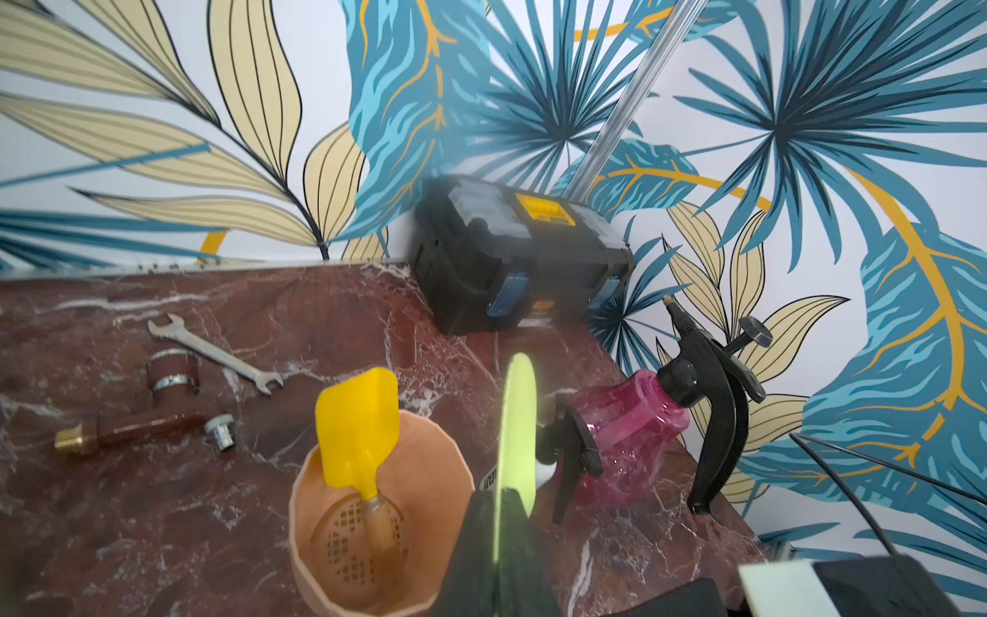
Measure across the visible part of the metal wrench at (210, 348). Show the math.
True size ~ 12.6 cm
Opposite edges: (165, 325), (271, 381)
Apparent size = sqrt((271 - 165)**2 + (381 - 325)**2) = 120 px
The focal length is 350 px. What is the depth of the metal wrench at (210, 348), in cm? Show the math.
Depth = focal length * true size / apparent size = 350 * 12.6 / 120 = 36.8 cm
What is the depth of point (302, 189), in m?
0.488
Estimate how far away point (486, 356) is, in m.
0.581
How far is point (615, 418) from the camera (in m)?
0.435
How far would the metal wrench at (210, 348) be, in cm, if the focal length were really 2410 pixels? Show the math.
Depth = focal length * true size / apparent size = 2410 * 12.6 / 120 = 253.1 cm
